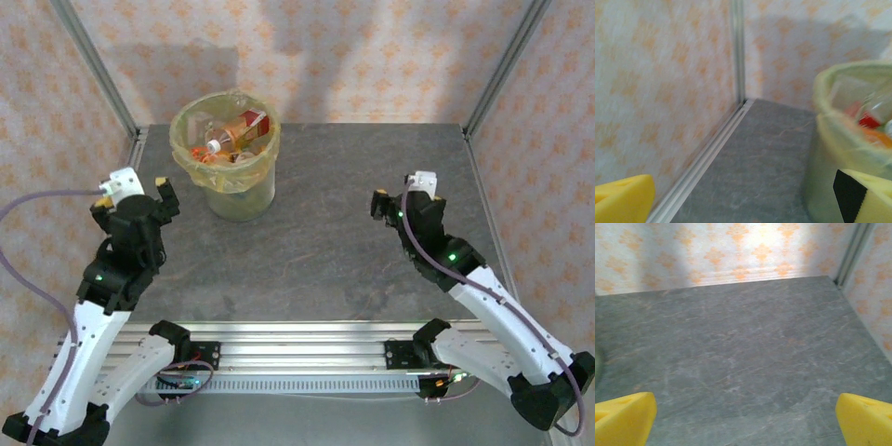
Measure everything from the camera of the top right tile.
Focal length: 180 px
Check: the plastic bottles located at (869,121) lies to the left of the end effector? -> no
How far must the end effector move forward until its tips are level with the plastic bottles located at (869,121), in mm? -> 216
